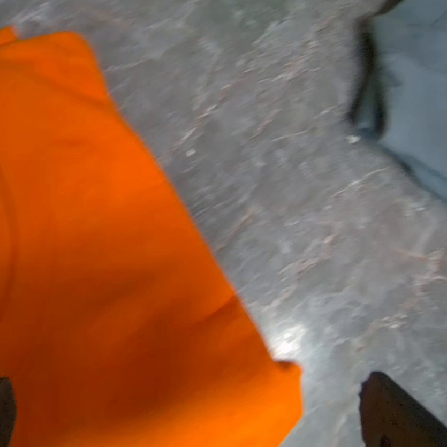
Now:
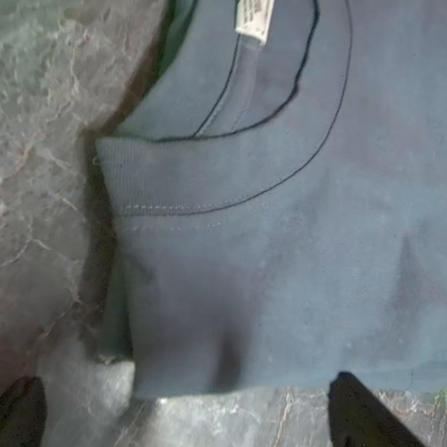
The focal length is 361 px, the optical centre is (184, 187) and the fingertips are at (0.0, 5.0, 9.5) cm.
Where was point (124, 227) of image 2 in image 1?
[384, 59]
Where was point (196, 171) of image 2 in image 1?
[428, 44]
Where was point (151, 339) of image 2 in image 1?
[394, 115]
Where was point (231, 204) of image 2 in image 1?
out of view
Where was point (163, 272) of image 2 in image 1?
[406, 84]
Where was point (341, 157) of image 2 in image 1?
out of view
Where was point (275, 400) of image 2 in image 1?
out of view
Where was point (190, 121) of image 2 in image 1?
[427, 19]
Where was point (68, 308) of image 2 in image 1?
[338, 104]
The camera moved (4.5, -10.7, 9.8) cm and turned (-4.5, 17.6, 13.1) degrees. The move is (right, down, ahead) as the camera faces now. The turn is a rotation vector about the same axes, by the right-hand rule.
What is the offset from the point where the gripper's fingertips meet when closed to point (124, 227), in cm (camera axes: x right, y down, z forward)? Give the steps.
Match in image 1: (384, 59)
Lens distortion: small
Corrected for the turn = (384, 59) rotated by (4.5, -17.6, -13.1) degrees = (228, 13)
Parallax in y = 13 − 227 = -214 px
Pixels from centre = 13 − 187 = -174 px
Depth = (focal length × move down − pixels from centre × move ahead) ÷ parallax = (361 × (-10.7) − (-174) × 9.8) ÷ (-214) = (-3862.7 − (-1705.2)) ÷ (-214) = -2157.5 ÷ (-214) = 10.1 cm
Right of the camera = (x − centre x) × depth ÷ focal length = (124 − 184) × 10.1 ÷ 361 = -1.7 cm
Down from the camera = (y − centre y) × depth ÷ focal length = (227 − 187) × 10.1 ÷ 361 = 1.1 cm
Offset = (right, down, depth) − fingertips = (-1.7, 1.1, 10.1) − (0.0, 5.0, 9.5) = (-1.7, -3.9, 0.6) cm
Is that point where the fingertips would close? no
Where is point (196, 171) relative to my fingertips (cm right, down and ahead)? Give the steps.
Match in image 1: (428, 44)
Lens distortion: small
Corrected for the turn = (428, 44) rotated by (4.5, -17.6, -13.1) degrees = (261, -5)
Parallax in y = -5 − 171 = -176 px
Pixels from centre = -5 − 187 = -192 px
Depth = (focal length × move down − pixels from centre × move ahead) ÷ parallax = (361 × (-10.7) − (-192) × 9.8) ÷ (-176) = (-3862.7 − (-1881.6)) ÷ (-176) = -1981.1 ÷ (-176) = 11.3 cm
Right of the camera = (x − centre x) × depth ÷ focal length = (196 − 184) × 11.3 ÷ 361 = 0.4 cm
Down from the camera = (y − centre y) × depth ÷ focal length = (171 − 187) × 11.3 ÷ 361 = -0.5 cm
Offset = (right, down, depth) − fingertips = (0.4, -0.5, 11.3) − (0.0, 5.0, 9.5) = (0.4, -5.5, 1.8) cm
Is that point where the fingertips would close? no
